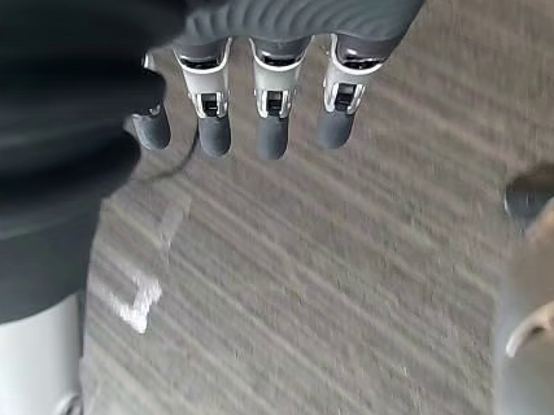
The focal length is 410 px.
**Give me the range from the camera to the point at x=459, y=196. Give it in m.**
0.581 m from the camera.

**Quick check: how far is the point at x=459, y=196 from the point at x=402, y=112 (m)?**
0.137 m

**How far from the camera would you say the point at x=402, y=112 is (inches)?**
The camera is 22.9 in from the point at x=402, y=112.

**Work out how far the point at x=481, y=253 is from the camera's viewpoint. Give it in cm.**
I'd estimate 58.8 cm.

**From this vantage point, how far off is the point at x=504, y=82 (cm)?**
I'd estimate 52.8 cm.

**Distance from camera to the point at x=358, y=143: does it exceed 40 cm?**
yep

